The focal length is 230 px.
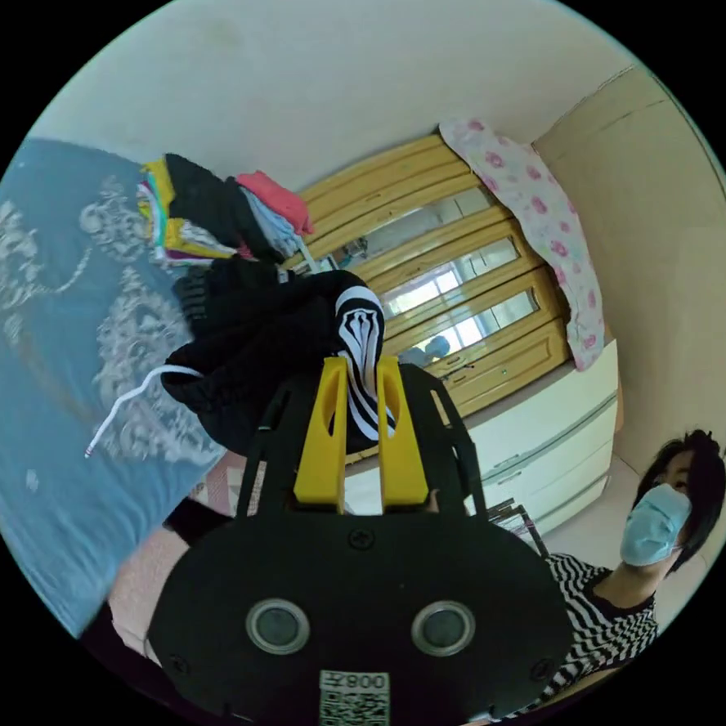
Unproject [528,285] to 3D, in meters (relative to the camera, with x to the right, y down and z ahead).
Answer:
(1.051, -0.495, 1.192)

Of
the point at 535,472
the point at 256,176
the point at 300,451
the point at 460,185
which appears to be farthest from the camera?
the point at 535,472

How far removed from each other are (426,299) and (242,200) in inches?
41.63

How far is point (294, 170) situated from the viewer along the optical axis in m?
0.92

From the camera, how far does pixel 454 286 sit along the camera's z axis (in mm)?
1257

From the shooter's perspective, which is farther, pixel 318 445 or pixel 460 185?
pixel 460 185

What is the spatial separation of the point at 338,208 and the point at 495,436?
178.0 cm

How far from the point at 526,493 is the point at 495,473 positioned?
569 millimetres

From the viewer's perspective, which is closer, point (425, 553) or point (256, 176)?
point (425, 553)

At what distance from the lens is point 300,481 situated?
0.213ft

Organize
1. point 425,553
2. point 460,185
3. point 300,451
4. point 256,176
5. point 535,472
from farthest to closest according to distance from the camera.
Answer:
point 535,472 → point 460,185 → point 256,176 → point 300,451 → point 425,553

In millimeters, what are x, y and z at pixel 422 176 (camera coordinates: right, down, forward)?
(348, -1100, 1066)

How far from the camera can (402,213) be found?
44.69 inches

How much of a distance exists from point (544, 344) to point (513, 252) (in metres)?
0.65

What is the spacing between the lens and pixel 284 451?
0.07m

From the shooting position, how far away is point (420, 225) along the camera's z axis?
1.18 m

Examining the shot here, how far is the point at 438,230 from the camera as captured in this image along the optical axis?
3.823 feet

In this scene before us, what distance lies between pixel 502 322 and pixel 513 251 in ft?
1.52

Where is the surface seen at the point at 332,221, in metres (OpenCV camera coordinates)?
(-0.171, -0.789, 1.144)

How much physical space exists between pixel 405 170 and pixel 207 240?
1.18 m

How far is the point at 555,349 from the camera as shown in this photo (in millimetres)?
1274

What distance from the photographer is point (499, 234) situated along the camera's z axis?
1133 millimetres

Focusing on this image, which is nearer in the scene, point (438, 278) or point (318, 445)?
point (318, 445)
